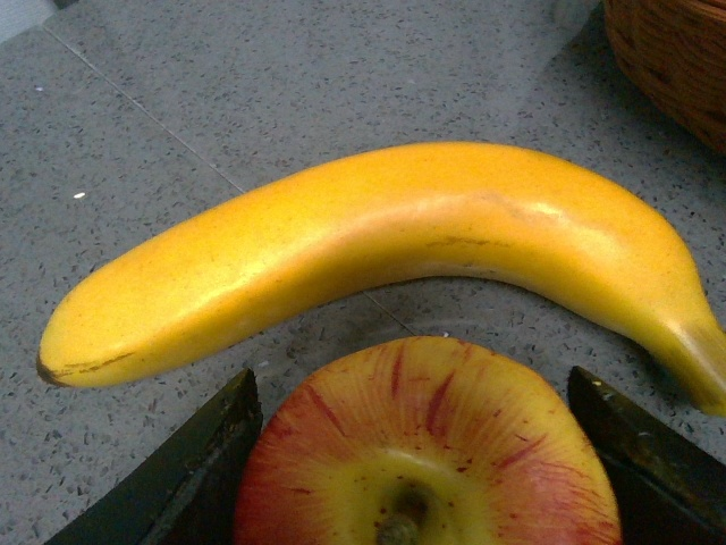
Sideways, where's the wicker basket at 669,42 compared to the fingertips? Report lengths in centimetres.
Right: 9.3 cm.
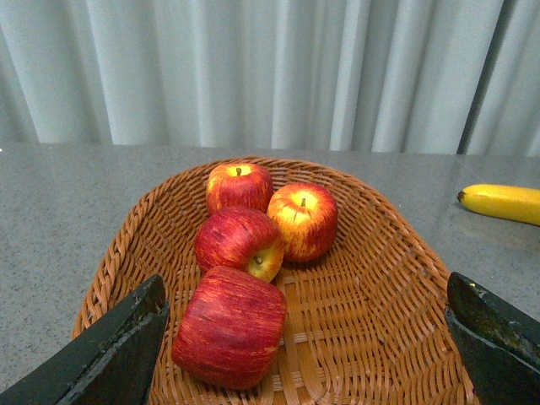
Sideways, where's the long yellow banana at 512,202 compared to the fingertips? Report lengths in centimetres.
Right: 29.0 cm.
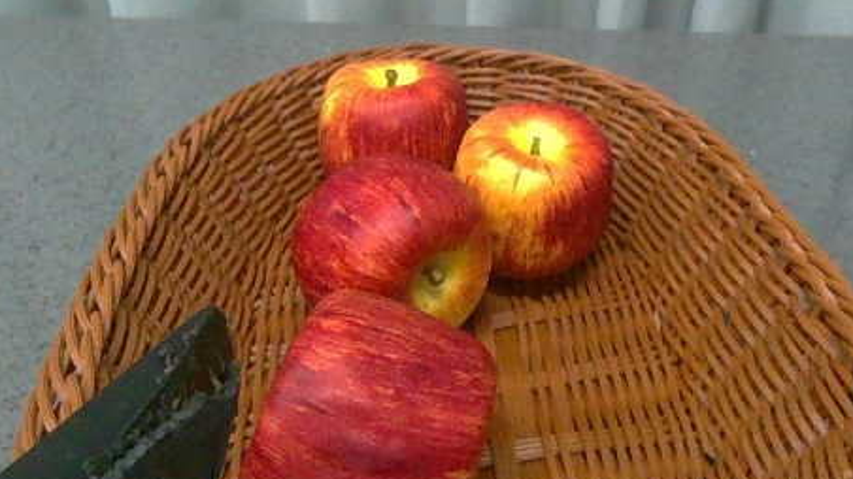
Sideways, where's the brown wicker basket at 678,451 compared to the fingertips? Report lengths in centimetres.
Right: 6.2 cm.
